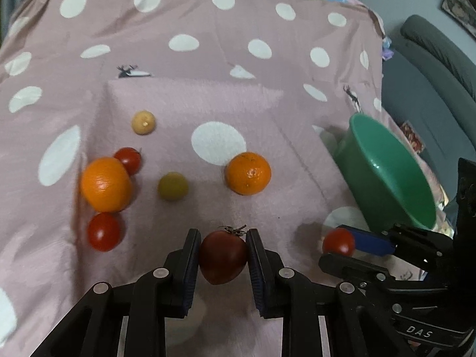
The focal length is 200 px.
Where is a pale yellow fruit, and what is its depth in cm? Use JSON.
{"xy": [143, 122], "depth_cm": 20.5}
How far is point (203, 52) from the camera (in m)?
0.377
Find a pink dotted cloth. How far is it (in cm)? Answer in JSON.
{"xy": [192, 39], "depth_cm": 38.7}
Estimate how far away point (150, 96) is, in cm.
23.5
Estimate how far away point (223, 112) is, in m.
0.271
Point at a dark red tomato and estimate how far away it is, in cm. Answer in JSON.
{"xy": [223, 259], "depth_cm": 10.2}
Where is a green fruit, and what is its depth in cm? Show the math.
Position in the image: (172, 186)
Edges: (157, 187), (189, 187)
Size in the image = 189 - 157 = 32 px
True size ≈ 2.8 cm
Distance from the camera = focal length * true size / size in the image = 200 * 2.8 / 32 = 17.5 cm
